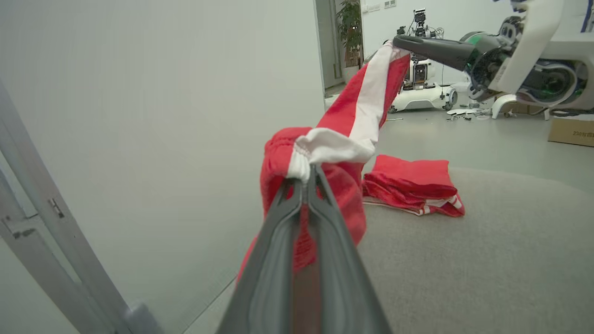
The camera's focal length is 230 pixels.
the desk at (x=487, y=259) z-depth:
0.278 m.
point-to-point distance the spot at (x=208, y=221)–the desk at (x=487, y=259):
0.564 m.
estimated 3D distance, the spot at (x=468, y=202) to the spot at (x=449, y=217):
0.063 m.
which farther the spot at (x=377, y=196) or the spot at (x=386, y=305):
The spot at (x=377, y=196).
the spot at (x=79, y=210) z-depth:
0.365 m.
